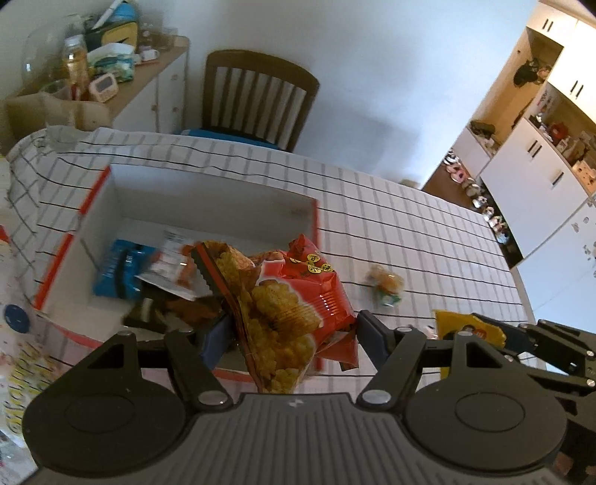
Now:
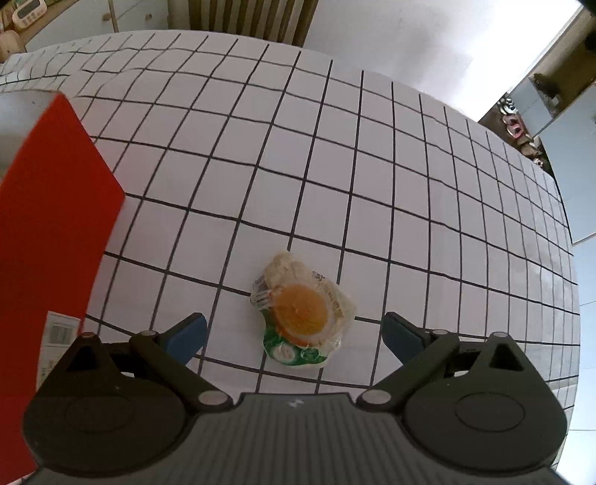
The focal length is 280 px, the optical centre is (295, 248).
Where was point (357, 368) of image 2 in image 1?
[407, 308]
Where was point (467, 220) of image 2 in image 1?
[433, 247]
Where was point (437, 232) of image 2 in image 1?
[421, 253]
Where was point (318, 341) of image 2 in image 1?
[397, 289]
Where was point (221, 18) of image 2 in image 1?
[230, 112]
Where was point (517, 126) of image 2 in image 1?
[460, 172]
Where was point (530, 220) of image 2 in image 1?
[469, 242]
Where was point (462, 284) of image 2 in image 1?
[437, 274]
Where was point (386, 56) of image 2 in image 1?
[356, 140]
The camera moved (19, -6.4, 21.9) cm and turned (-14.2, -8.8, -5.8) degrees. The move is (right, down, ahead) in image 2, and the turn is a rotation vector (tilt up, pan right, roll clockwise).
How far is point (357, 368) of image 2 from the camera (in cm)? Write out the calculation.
Same point in image 1: (407, 308)
Lens distortion: too large to triangulate
Depth ≈ 16.8 cm
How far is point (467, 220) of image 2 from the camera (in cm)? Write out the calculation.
Same point in image 1: (433, 247)
Lens distortion: too large to triangulate
Depth ≈ 22.6 cm
